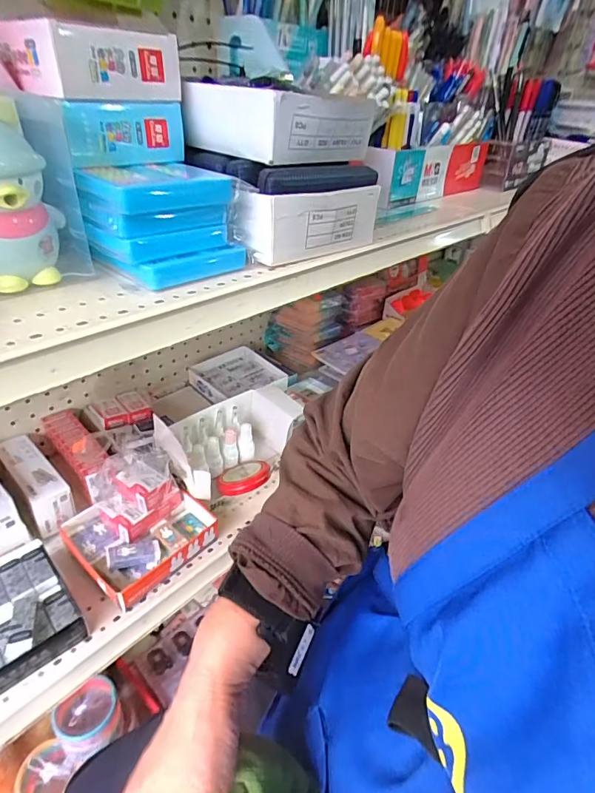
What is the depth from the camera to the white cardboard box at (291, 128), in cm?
43.9
